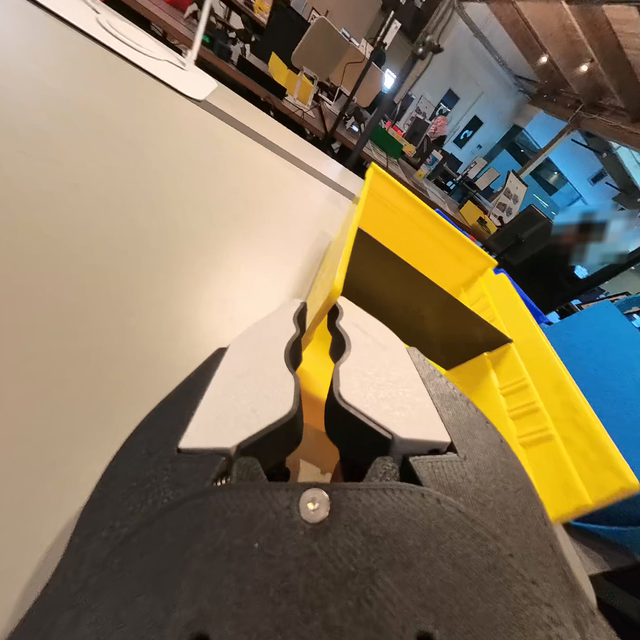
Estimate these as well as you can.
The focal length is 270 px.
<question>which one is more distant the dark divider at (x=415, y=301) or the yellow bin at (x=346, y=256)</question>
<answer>dark divider</answer>
